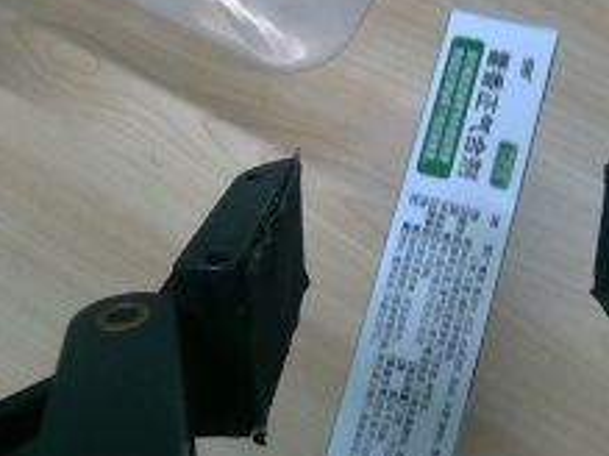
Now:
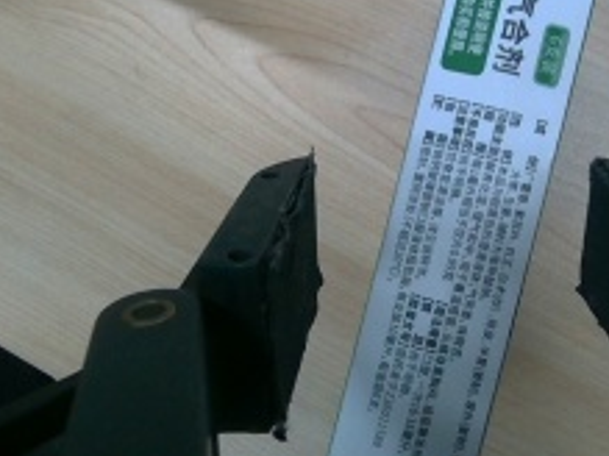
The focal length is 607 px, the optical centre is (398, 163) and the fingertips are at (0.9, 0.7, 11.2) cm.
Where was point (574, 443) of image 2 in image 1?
out of view
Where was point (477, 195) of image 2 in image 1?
[444, 275]
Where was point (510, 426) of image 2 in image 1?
out of view
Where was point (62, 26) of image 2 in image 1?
[90, 120]
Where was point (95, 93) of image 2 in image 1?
[115, 179]
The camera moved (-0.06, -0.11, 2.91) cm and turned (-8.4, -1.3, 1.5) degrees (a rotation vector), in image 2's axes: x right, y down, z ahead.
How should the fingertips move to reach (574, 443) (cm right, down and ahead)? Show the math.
In image 1: out of view, so can't triangulate
Depth ≈ 19.8 cm
Right of the camera = (x − centre x) × depth / focal length = (574 − 398) × 19.8 / 607 = 5.7 cm
Down from the camera = (y − centre y) × depth / focal length = (443 − 163) × 19.8 / 607 = 9.1 cm
From the fingertips = (right, down, depth) − fingertips = (5.7, 9.1, 19.8) − (0.9, 0.7, 11.2) = (4.8, 8.4, 8.6) cm
Between the fingers? no
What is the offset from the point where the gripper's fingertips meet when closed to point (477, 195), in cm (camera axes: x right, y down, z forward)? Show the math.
In image 1: (444, 275)
Lens distortion: small
Without the rotation = (444, 275) rotated by (8.4, 1.3, -1.5) degrees = (459, 184)
Parallax in x = 459 − 477 = -18 px
Pixels from centre = 459 − 398 = 61 px
Depth = (focal length × move right − pixels from centre × move ahead) / parallax = (607 × (-0.06) − 61 × 2.91) / (-18) = (-36.42 − 177.51) / (-18) = -213.93 / (-18) = 11.9 cm
Right of the camera = (x − centre x) × depth / focal length = (477 − 398) × 11.9 / 607 = 1.5 cm
Down from the camera = (y − centre y) × depth / focal length = (195 − 163) × 11.9 / 607 = 0.6 cm
From the fingertips = (right, down, depth) − fingertips = (1.5, 0.6, 11.9) − (0.9, 0.7, 11.2) = (0.6, -0.1, 0.7) cm
Between the fingers? maybe
